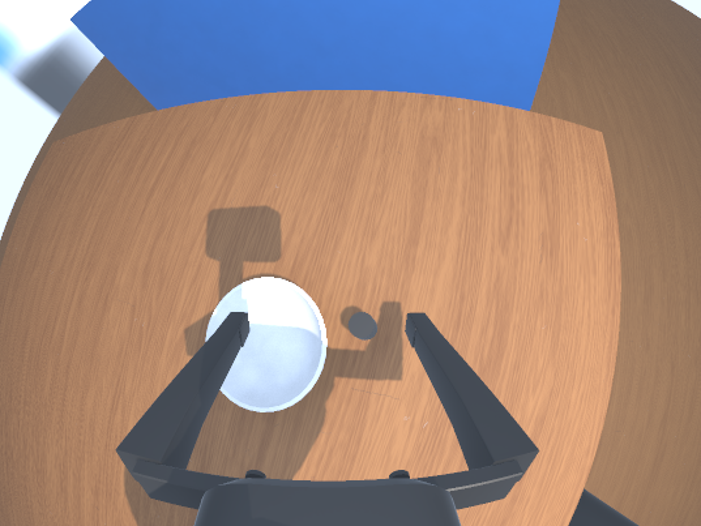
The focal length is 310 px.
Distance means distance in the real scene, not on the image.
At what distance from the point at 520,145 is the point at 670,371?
1.237 metres

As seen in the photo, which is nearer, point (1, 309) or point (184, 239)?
point (184, 239)

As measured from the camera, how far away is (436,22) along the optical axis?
0.409 m

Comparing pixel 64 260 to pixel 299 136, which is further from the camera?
pixel 64 260

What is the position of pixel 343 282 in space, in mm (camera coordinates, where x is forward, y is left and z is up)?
(220, 5, -14)

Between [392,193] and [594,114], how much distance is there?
1.529 m

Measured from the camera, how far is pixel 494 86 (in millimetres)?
504

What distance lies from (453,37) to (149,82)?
0.797 m

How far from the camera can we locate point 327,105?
280 mm

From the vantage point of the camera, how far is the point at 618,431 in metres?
0.668

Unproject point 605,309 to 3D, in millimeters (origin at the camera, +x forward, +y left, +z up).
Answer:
(174, -188, -32)

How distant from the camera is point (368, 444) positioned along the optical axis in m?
0.181

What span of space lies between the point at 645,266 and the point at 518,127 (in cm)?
113.6

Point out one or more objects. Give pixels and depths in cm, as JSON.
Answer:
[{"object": "bowl", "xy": [273, 345], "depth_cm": 21.0}, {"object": "cap", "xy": [362, 325], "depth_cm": 18.8}]

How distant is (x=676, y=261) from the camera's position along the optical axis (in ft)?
2.541

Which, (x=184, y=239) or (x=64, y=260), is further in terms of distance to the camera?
(x=64, y=260)

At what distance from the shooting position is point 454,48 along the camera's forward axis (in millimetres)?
451

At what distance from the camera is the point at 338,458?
0.181 metres
